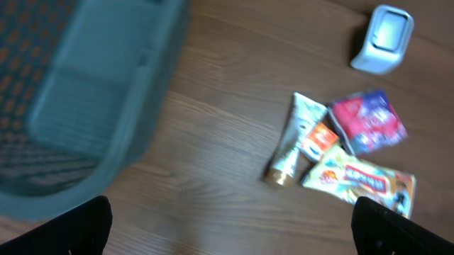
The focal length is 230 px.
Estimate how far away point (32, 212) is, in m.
0.181
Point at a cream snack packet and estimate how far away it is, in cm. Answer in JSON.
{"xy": [344, 176], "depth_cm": 47.1}
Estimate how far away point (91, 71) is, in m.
0.462
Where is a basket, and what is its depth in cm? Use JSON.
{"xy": [90, 50], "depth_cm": 46.8}
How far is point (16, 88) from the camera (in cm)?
39.6
